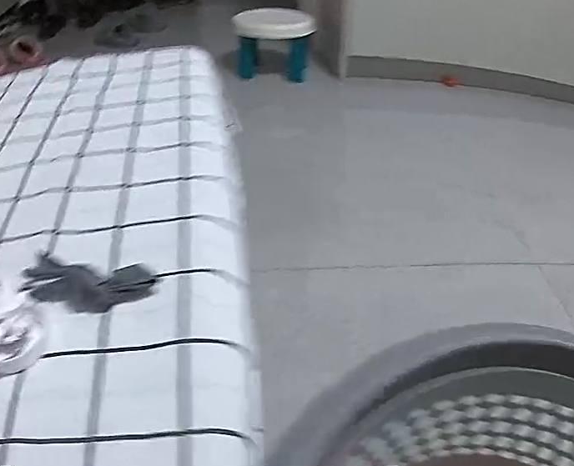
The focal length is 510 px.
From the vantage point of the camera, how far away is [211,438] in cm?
18.6

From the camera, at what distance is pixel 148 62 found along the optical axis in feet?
1.719

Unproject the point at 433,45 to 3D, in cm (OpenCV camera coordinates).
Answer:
(50.8, -65.4, 162.7)

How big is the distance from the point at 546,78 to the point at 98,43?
1803 mm

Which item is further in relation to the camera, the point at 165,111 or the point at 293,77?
the point at 293,77

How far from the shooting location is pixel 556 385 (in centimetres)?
21.9

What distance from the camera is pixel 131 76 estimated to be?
0.490 meters

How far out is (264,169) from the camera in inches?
47.47

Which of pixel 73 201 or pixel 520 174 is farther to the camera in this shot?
pixel 520 174

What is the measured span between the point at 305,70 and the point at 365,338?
1.105 m

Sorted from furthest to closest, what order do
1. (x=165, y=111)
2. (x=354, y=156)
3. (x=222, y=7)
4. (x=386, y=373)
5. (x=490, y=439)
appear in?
(x=222, y=7) → (x=354, y=156) → (x=165, y=111) → (x=490, y=439) → (x=386, y=373)

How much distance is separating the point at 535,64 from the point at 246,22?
1.040 metres

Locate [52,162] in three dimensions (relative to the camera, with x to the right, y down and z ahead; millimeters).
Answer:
(-171, -60, 356)

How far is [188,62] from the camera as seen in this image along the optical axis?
51.8cm

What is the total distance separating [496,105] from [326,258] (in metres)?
1.072

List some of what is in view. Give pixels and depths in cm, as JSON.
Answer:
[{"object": "small white stool", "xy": [274, 24], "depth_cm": 152.7}]

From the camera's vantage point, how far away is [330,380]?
749 mm

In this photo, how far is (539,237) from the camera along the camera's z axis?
107.7cm
